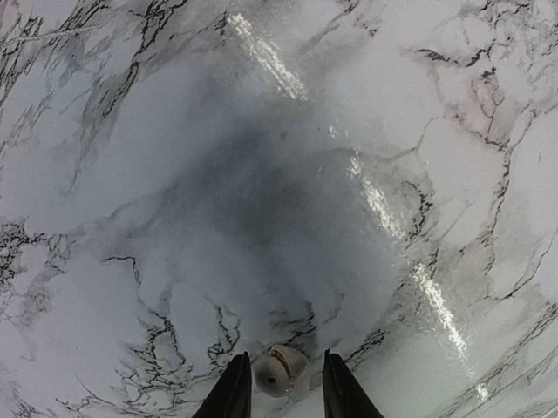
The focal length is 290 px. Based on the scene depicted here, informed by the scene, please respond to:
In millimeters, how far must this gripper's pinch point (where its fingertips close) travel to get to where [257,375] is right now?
16

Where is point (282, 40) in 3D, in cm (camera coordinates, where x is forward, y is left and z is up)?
(7.4, 0.0, 5.0)

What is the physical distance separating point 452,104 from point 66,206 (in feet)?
0.457

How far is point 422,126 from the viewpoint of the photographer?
0.258 ft

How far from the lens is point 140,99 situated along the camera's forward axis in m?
0.080

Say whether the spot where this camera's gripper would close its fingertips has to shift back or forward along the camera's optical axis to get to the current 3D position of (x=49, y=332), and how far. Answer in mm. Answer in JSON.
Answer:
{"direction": "forward", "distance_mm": 20}

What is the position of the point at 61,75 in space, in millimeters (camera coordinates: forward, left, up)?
(77, 81, 51)

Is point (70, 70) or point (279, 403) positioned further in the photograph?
point (279, 403)

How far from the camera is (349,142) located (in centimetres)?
8.1

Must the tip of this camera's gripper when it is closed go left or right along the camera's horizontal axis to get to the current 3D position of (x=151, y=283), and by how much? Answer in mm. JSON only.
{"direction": "left", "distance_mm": 49}

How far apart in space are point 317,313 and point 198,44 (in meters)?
0.095

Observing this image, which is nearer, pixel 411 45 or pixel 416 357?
pixel 411 45

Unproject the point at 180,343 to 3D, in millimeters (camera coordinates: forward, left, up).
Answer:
(106, 41, -52)

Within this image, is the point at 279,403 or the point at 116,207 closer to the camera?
the point at 116,207

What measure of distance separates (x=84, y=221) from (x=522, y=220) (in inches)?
6.44

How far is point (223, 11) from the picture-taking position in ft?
0.235

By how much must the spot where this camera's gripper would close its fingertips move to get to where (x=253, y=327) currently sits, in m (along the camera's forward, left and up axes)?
(0.008, 0.012, 0.012)

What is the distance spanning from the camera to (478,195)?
83mm

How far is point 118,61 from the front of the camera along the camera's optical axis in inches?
3.00

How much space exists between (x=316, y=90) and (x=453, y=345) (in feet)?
0.365

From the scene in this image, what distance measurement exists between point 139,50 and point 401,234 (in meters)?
0.102

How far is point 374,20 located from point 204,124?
59 mm

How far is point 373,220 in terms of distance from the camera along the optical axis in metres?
0.088

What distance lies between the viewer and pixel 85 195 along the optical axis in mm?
90

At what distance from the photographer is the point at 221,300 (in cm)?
9.8
